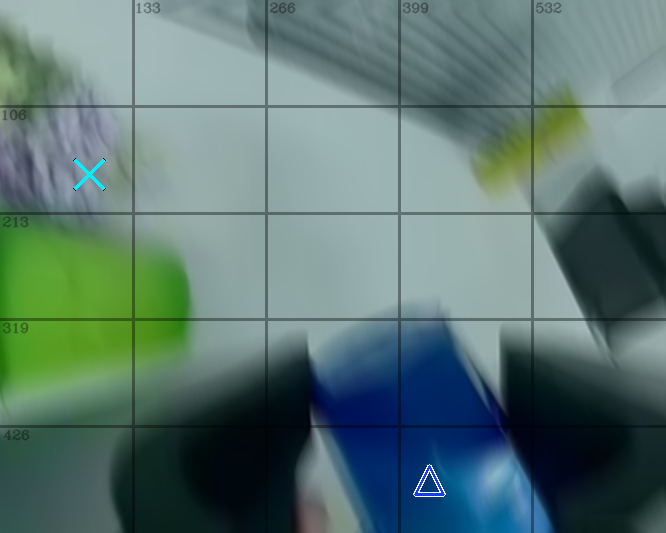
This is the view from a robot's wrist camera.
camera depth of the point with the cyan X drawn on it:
5.4 inches
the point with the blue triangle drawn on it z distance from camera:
3.1 inches
